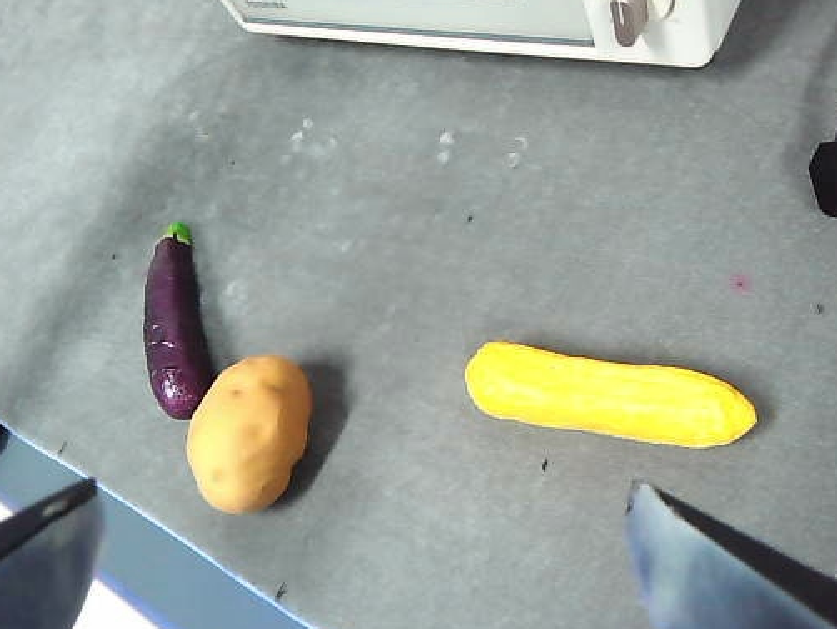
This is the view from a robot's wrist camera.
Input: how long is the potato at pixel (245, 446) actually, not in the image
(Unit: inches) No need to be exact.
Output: 4 inches
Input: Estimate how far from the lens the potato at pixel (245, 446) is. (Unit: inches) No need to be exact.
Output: 16 inches
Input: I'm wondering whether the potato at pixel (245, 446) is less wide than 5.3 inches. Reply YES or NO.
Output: YES
